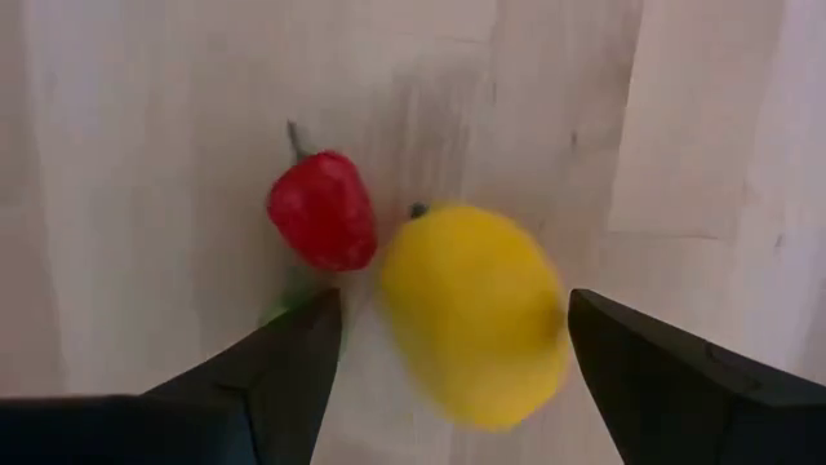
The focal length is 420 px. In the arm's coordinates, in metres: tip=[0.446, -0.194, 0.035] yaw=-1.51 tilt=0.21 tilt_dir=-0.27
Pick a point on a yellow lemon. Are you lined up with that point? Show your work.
Yellow lemon: at (476, 314)
Spot straight below the gripper: (455, 305)
Gap right in the picture ≈ 0.005 m
Gap up in the picture ≈ -0.001 m
Picture right, in the arm's axes = (cos(yaw), sin(yaw)) = (cos(-1.51), sin(-1.51)) = (0.061, -0.998)
Picture up, in the arm's axes = (-sin(yaw), cos(yaw)) = (0.998, 0.061)
Move = gap right × picture right + gap up × picture up = 0.005 × (0.061, -0.998) + (-0.001) × (0.998, 0.061) = (-0.001, -0.005) m
New position = tip + move = (0.446, -0.194) + (-0.001, -0.005) = (0.445, -0.199) m
Length of the move = √((-0.001)² + (-0.005)²) = 0.005 m
Lined up (within 0.02 m)? 0.005 < 0.02, so yes
